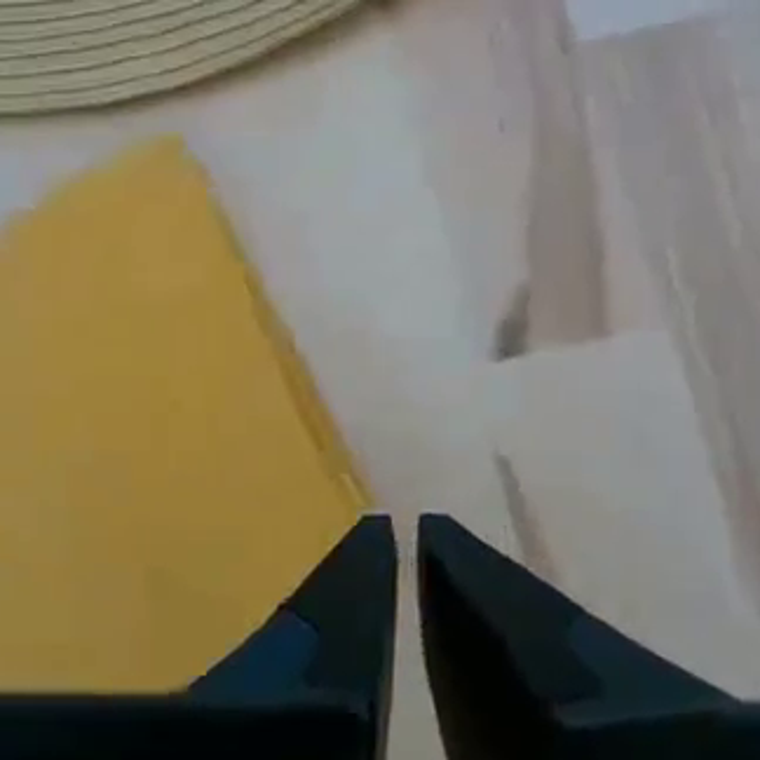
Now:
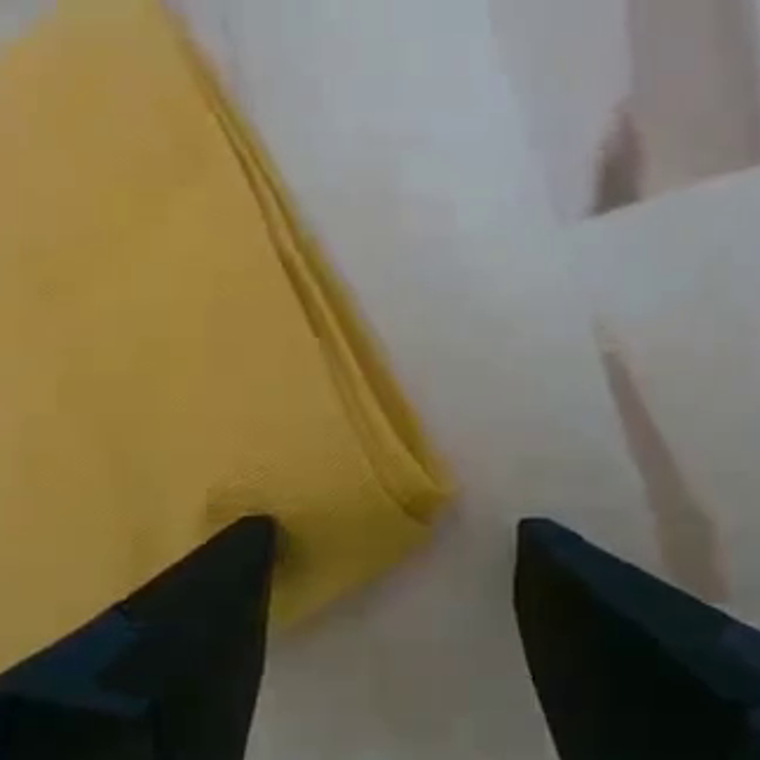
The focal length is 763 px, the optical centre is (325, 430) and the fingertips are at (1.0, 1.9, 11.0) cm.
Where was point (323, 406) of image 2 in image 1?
[323, 501]
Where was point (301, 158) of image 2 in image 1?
[291, 290]
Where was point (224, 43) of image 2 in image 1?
[237, 198]
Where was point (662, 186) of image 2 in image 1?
[541, 344]
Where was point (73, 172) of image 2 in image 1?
[114, 286]
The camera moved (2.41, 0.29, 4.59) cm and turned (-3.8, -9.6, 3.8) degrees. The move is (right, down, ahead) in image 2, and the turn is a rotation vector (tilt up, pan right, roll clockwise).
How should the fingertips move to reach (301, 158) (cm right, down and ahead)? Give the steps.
Same point in image 1: (291, 290)
Lens distortion: small
Corrected for the turn = (291, 290) rotated by (3.8, 9.6, -3.8) degrees = (409, 234)
Parallax in x = 409 − 301 = 108 px
Pixels from centre = 409 − 325 = 84 px
Depth = (focal length × move right − pixels from centre × move ahead) ÷ parallax = (763 × 2.41 − 84 × 4.59) ÷ 108 = (1838.83 − 385.56) ÷ 108 = 1453.27 ÷ 108 = 13.5 cm
Right of the camera = (x − centre x) × depth ÷ focal length = (301 − 325) × 13.5 ÷ 763 = -0.4 cm
Down from the camera = (y − centre y) × depth ÷ focal length = (158 − 430) × 13.5 ÷ 763 = -4.8 cm
Offset = (right, down, depth) − fingertips = (-0.4, -4.8, 13.5) − (1.0, 1.9, 11.0) = (-1.4, -6.7, 2.5) cm
Is that point where the fingertips would close? no
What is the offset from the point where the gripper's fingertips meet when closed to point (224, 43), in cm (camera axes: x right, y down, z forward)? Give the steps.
Same point in image 1: (237, 198)
Lens distortion: small
Corrected for the turn = (237, 198) rotated by (3.8, 9.6, -3.8) degrees = (348, 146)
Parallax in x = 348 − 224 = 124 px
Pixels from centre = 348 − 325 = 23 px
Depth = (focal length × move right − pixels from centre × move ahead) ÷ parallax = (763 × 2.41 − 23 × 4.59) ÷ 124 = (1838.83 − 105.57) ÷ 124 = 1733.26 ÷ 124 = 14.0 cm
Right of the camera = (x − centre x) × depth ÷ focal length = (224 − 325) × 14.0 ÷ 763 = -1.9 cm
Down from the camera = (y − centre y) × depth ÷ focal length = (43 − 430) × 14.0 ÷ 763 = -7.1 cm
Offset = (right, down, depth) − fingertips = (-1.9, -7.1, 14.0) − (1.0, 1.9, 11.0) = (-2.9, -9.0, 3.0) cm
Is that point where the fingertips would close? no
